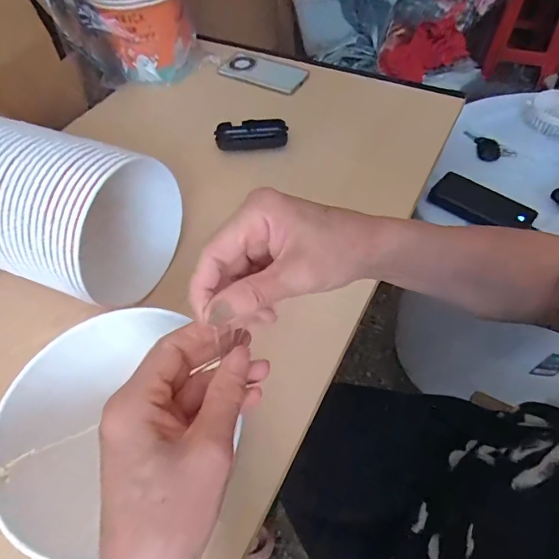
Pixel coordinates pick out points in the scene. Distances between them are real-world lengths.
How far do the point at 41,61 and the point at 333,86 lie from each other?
518 mm

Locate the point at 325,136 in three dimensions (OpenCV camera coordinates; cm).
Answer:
(8.9, -27.9, 77.1)

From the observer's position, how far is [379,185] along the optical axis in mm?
810

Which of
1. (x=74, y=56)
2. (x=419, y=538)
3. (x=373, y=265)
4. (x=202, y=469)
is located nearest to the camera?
(x=202, y=469)

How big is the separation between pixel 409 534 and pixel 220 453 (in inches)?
12.15

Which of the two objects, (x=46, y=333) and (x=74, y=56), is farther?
(x=74, y=56)

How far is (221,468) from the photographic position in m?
0.198

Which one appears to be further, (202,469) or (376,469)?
(376,469)

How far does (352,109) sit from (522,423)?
57.9cm

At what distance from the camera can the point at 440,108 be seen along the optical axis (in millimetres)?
708

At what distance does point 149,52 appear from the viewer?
0.699 m

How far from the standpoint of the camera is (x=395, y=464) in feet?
1.442

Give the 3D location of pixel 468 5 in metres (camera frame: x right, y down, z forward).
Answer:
(0.637, -0.922, 1.331)

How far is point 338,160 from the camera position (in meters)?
0.799

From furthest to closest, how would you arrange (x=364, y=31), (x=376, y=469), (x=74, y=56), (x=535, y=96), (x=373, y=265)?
(x=364, y=31) > (x=535, y=96) > (x=74, y=56) > (x=376, y=469) > (x=373, y=265)

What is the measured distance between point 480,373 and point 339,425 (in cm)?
63.3

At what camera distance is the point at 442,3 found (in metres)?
1.320

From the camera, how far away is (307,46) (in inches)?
52.65

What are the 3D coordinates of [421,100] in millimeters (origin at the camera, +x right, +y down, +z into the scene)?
(254, -320, 706)

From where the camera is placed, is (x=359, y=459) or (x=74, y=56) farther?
(x=74, y=56)

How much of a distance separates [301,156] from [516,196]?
1.296 feet

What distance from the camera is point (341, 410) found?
0.488 metres

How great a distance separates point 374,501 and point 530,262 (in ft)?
0.974
